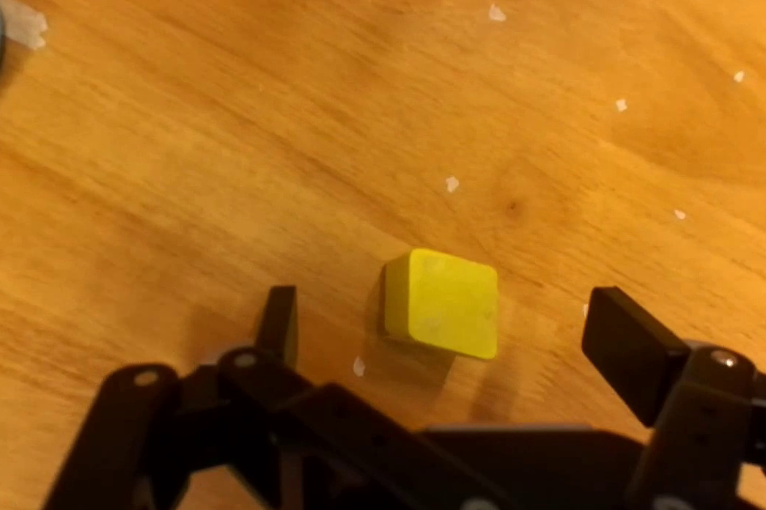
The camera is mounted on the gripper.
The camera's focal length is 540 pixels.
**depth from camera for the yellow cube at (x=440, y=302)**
18.2 centimeters, roughly.

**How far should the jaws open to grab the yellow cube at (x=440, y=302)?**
About 4.0 centimeters across.

